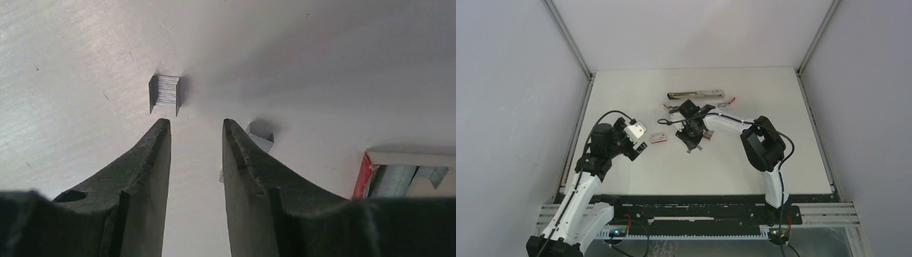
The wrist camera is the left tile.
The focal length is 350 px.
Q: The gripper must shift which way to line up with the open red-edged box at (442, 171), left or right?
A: right
